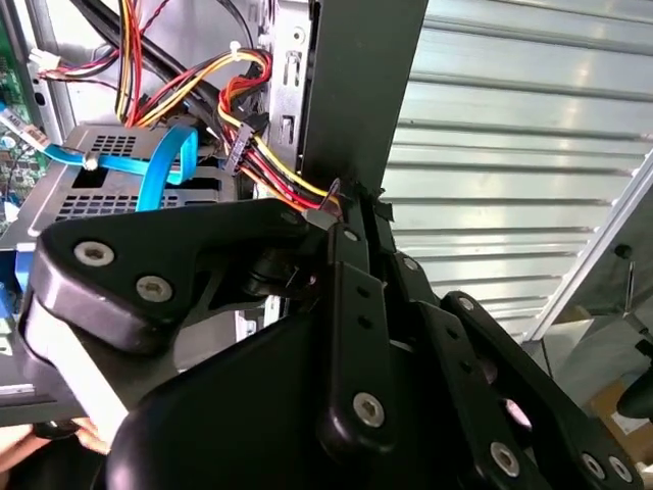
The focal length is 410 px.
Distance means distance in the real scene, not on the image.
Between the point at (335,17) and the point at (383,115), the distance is 3.9 centimetres.
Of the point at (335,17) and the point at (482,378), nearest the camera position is the point at (482,378).
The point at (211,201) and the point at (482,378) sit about 19.0 centimetres from each other.
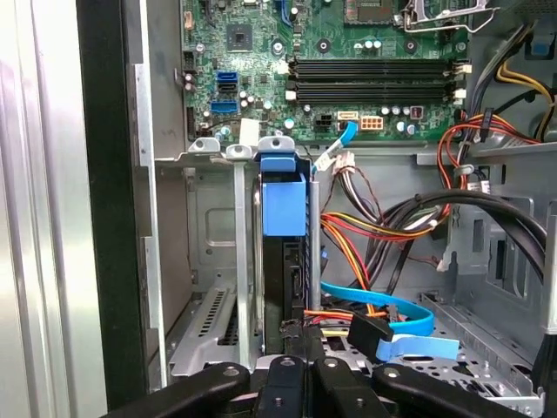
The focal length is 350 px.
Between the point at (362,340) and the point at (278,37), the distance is 25.4 centimetres.
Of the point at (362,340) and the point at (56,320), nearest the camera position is the point at (362,340).
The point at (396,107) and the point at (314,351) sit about 23.0 centimetres from each other.
